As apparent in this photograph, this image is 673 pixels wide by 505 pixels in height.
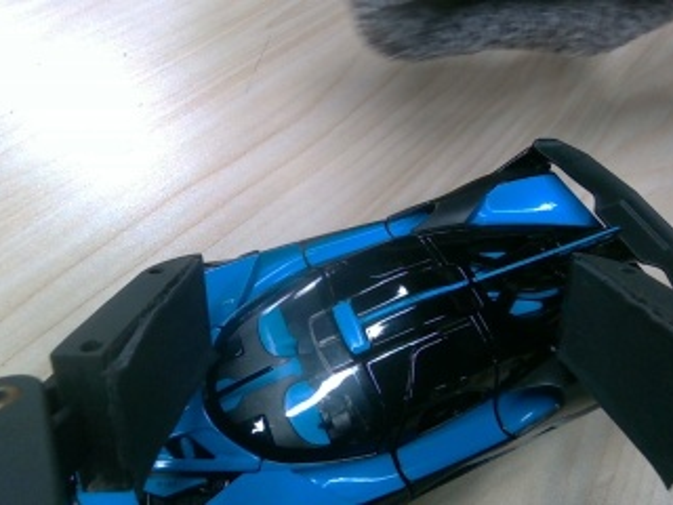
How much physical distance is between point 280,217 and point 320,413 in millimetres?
76

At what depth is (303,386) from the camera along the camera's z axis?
9.5cm

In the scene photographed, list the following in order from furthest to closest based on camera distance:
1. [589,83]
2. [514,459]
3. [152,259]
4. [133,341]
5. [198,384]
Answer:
[589,83] > [152,259] > [514,459] > [198,384] > [133,341]

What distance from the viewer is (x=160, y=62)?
0.648 ft

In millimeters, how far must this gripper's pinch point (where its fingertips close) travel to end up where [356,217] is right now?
46

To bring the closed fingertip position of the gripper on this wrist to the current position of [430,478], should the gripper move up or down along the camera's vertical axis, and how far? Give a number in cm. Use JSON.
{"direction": "down", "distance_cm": 3.7}

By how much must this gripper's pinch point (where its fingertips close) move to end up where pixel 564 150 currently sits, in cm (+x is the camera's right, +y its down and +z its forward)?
(5.4, -3.6, 1.5)

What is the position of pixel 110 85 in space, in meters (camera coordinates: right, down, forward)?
(-0.093, -0.069, 0.187)

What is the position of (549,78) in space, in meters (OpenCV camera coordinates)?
(0.098, -0.080, 0.208)

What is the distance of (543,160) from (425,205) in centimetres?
3.7

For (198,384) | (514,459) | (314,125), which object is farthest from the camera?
(314,125)

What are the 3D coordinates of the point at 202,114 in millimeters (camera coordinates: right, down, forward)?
(-52, -54, 180)

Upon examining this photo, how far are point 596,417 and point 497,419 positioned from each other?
1.74 inches

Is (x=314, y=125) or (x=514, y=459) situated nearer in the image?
(x=514, y=459)

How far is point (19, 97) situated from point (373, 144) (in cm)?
14.0

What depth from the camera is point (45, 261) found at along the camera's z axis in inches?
5.46

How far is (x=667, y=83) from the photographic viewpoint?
213 millimetres

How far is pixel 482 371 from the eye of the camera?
0.094 m

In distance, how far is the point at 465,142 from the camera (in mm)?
180

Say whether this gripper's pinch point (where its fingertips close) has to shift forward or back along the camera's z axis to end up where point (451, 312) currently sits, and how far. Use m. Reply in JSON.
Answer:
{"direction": "back", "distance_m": 0.017}

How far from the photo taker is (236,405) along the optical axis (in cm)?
9.4

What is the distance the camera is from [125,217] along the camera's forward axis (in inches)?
5.90

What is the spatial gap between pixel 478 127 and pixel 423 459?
5.45 inches

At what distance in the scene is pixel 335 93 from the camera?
0.192 meters

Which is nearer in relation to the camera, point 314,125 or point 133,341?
point 133,341

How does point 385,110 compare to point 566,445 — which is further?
point 385,110
